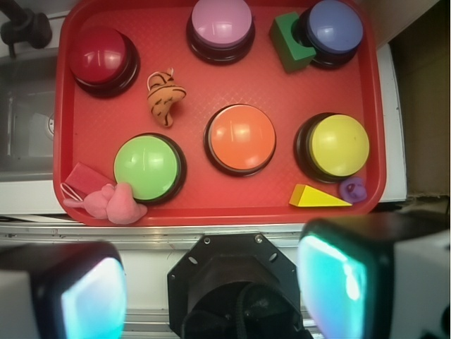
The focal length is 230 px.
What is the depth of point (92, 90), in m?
0.278
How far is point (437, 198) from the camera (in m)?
0.265
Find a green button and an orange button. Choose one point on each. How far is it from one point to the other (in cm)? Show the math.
Green button: pixel (148, 167), depth ~ 25.5 cm
Orange button: pixel (239, 138), depth ~ 25.7 cm
Gap across the image ~ 10.6 cm
Depth gap = 25.7 - 25.5 = 0.2 cm
Distance = sqrt(gap across the image**2 + depth gap**2) = sqrt(10.6**2 + 0.2**2) = 10.6 cm
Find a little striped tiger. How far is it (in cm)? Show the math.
Location: (165, 95)
Edges: (148, 107), (182, 87)
Size in the image = sqrt((182 - 148)**2 + (107 - 87)**2) = 39 px
True size ~ 4.3 cm
Depth = focal length * true size / size in the image = 230 * 4.3 / 39 = 25.4 cm
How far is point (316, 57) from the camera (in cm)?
27.7
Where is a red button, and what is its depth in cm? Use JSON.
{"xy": [103, 57], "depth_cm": 25.8}
